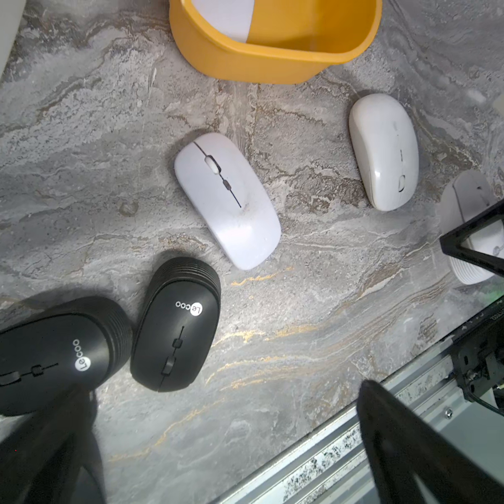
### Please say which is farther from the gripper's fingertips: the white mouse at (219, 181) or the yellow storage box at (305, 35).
The yellow storage box.

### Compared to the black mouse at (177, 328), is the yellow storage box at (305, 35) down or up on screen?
Up.

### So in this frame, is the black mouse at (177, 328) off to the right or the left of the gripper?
Left.

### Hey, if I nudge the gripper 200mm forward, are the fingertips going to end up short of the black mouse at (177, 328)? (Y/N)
N.

